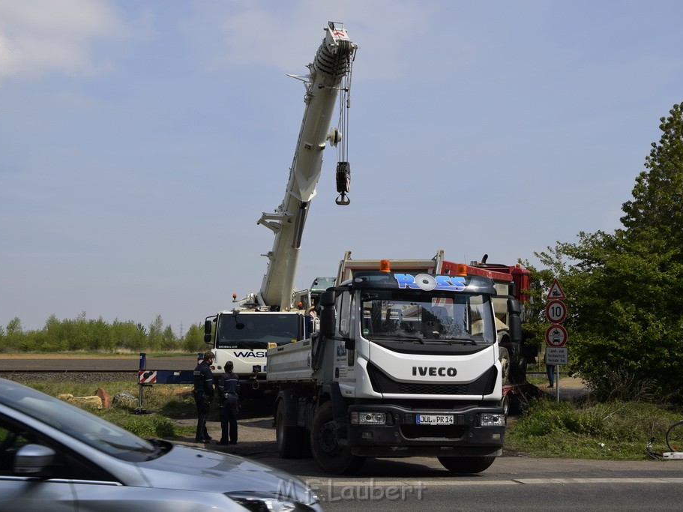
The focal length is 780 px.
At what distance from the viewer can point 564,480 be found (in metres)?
9.89

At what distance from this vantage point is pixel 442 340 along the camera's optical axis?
33.3ft

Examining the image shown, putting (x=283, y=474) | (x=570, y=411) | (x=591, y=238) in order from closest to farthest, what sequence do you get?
(x=283, y=474) → (x=570, y=411) → (x=591, y=238)

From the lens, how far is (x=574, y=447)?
1346 centimetres

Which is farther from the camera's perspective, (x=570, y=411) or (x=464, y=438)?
(x=570, y=411)

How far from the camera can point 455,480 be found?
1012cm

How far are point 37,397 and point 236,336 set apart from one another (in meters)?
15.0

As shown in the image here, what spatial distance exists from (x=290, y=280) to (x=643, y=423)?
32.8 ft

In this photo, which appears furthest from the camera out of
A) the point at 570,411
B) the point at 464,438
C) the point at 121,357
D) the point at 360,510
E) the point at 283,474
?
the point at 121,357

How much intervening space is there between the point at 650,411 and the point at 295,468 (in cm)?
768

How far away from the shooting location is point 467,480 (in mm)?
10107

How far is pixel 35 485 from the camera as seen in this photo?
403 centimetres

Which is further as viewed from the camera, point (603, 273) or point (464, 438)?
point (603, 273)

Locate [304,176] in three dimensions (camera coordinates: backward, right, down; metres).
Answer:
(-19.43, -0.92, -1.98)

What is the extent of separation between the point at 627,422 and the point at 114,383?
16809mm

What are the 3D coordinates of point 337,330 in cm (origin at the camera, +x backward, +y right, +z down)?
(-1076, -6, 103)

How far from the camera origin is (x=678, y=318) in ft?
58.4

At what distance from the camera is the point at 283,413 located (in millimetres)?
12550

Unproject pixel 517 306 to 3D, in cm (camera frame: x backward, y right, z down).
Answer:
(-1100, 249, 72)

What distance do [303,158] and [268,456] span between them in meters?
8.53

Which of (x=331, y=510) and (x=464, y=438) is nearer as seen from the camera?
(x=331, y=510)

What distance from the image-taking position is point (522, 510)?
787 cm

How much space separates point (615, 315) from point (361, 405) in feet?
32.3
